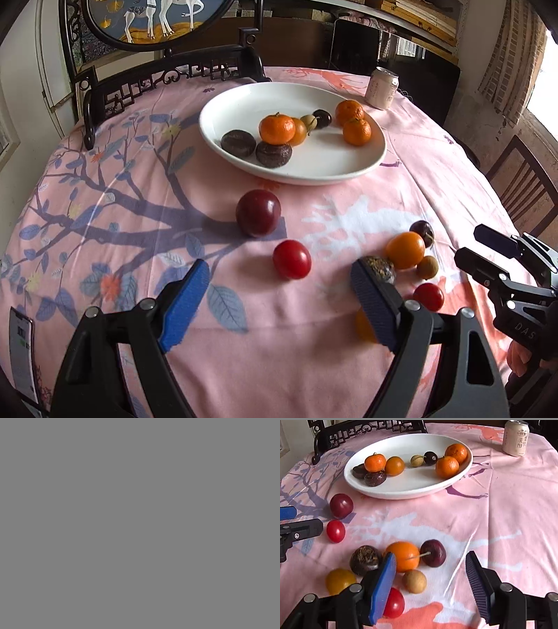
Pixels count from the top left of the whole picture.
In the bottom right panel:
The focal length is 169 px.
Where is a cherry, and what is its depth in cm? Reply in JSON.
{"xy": [433, 553], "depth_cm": 17.1}
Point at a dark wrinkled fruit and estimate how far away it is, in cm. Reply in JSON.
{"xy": [365, 560], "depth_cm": 16.9}
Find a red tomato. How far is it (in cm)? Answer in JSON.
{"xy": [336, 531], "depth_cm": 20.3}
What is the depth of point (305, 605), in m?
0.055
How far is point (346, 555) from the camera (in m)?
0.198
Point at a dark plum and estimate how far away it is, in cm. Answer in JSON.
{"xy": [341, 506], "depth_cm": 23.1}
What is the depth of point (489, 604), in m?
0.071
